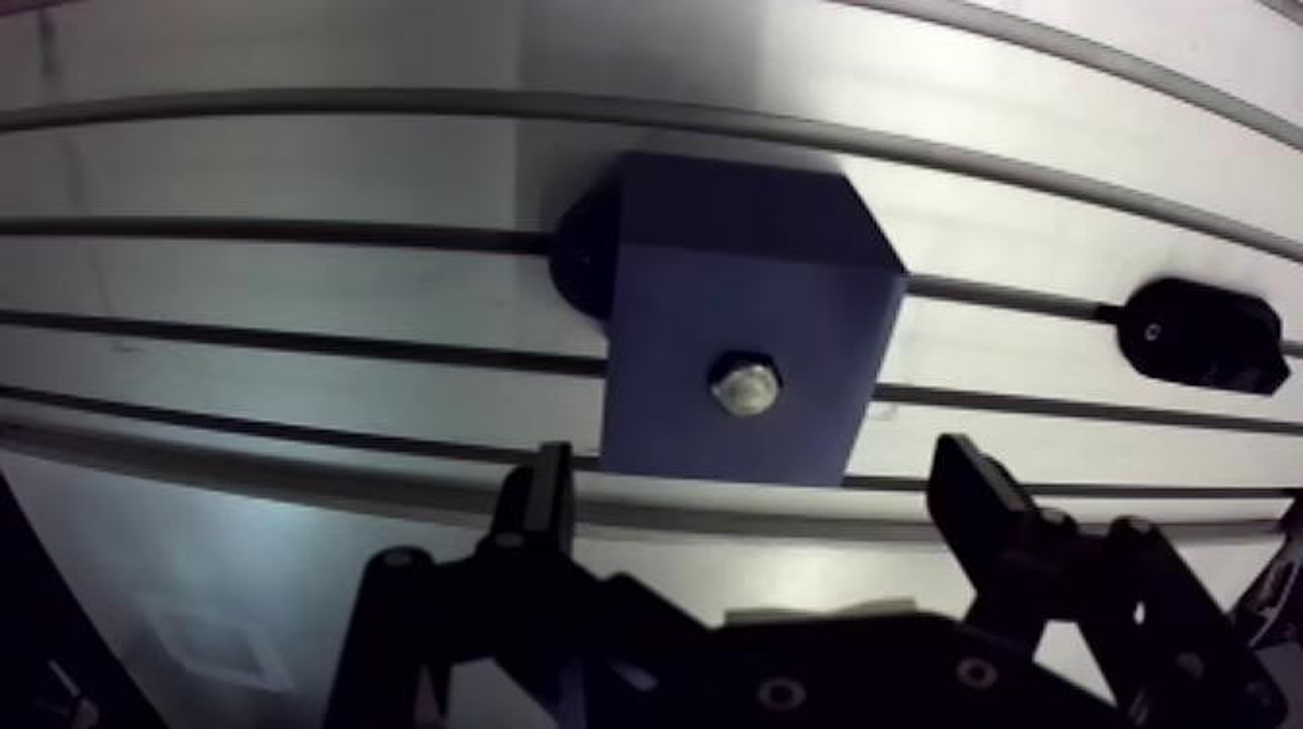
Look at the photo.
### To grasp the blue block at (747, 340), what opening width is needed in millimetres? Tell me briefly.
About 73mm across.

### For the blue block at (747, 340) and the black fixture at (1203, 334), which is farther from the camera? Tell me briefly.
The black fixture is the farther one.

